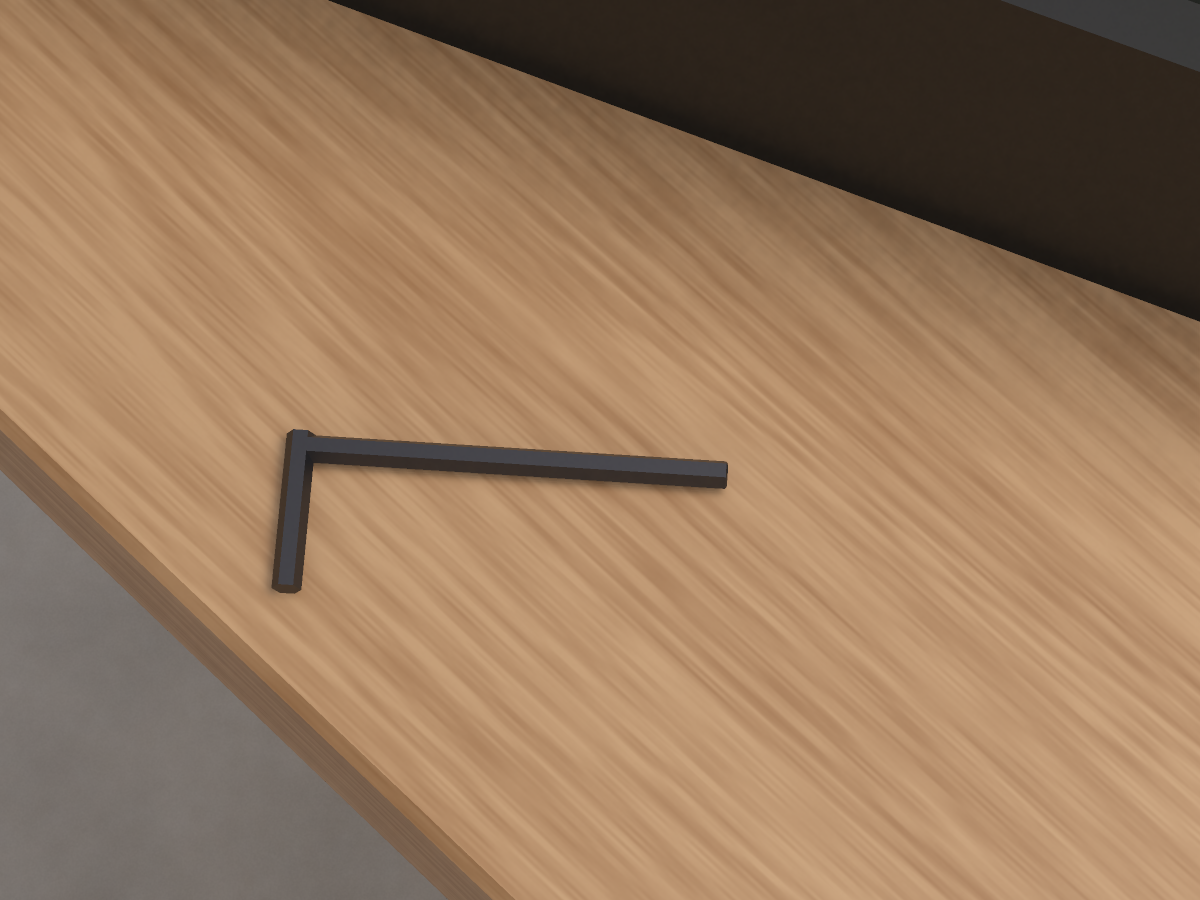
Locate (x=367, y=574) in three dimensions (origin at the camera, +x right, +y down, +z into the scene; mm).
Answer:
(-35, 19, 574)

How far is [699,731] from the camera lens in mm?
566

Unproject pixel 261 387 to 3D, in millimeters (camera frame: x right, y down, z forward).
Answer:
(-53, -10, 585)

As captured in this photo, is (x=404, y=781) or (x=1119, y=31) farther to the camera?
(x=404, y=781)

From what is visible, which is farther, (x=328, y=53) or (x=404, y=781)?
(x=328, y=53)

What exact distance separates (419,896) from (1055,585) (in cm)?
69.8

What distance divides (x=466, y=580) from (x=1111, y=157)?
116 millimetres

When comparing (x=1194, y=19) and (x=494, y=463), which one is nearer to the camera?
(x=1194, y=19)

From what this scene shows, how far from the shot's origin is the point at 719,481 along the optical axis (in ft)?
1.89

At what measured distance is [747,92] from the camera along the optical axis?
582 millimetres

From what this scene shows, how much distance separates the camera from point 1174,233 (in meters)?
0.57

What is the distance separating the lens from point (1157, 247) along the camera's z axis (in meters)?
0.57

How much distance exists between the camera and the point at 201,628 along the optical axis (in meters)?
0.58

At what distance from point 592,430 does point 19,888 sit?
707 mm

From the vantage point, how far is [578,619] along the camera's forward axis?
1.876 ft

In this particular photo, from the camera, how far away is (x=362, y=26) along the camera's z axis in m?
0.61

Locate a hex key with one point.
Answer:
(453,460)

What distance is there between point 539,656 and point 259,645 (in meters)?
0.04
